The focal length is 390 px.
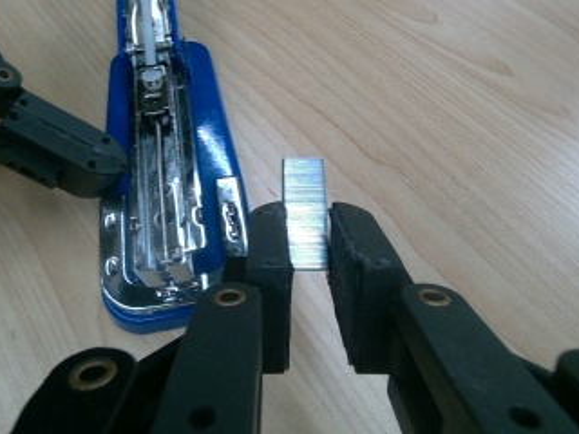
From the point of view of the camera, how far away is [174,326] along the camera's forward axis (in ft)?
0.460

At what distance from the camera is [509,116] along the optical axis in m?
0.195

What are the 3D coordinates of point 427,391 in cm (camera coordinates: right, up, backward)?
(2.2, -2.8, -6.3)

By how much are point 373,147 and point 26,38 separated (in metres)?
0.191

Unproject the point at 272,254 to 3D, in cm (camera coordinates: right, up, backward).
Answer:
(-0.3, -0.7, -7.6)

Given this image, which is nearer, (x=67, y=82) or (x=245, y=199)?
(x=245, y=199)

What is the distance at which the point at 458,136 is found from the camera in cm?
18.8

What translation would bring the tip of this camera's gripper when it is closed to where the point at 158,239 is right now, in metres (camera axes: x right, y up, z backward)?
(-0.049, -0.001, -0.017)

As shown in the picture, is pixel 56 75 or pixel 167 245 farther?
pixel 56 75

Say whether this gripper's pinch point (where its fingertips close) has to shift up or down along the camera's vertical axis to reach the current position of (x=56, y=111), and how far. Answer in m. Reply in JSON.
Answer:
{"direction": "up", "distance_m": 0.042}

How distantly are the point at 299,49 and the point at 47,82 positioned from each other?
12.9 cm

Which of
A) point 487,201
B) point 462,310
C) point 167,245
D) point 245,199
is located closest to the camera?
point 462,310

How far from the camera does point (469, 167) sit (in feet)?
0.591

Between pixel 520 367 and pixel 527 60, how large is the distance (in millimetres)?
213

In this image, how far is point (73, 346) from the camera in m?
0.138

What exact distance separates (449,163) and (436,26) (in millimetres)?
93

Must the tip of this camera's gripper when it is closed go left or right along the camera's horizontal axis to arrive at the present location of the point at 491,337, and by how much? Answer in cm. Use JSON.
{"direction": "right", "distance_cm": 2.5}

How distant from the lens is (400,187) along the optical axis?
174 mm

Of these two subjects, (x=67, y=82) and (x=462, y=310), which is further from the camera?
(x=67, y=82)

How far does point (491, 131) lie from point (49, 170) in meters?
0.189

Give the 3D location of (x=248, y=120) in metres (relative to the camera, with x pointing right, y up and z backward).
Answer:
(-0.019, 0.046, -0.186)

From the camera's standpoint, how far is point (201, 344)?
5.8 centimetres

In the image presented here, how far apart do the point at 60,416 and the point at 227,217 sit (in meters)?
0.100

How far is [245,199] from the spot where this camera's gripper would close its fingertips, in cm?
4.7

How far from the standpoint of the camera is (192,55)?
0.613ft

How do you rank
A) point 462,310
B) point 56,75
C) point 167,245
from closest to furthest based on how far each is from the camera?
point 462,310, point 167,245, point 56,75

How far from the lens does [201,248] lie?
129 mm
